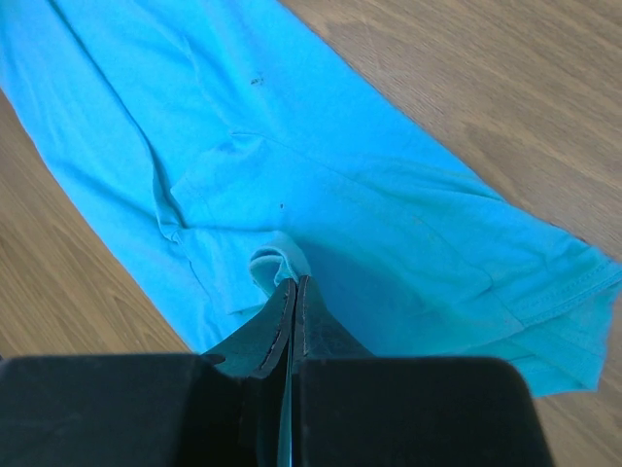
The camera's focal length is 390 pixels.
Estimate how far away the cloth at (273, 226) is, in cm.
28.3
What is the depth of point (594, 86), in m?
0.190
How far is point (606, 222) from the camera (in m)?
0.192
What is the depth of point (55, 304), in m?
0.374
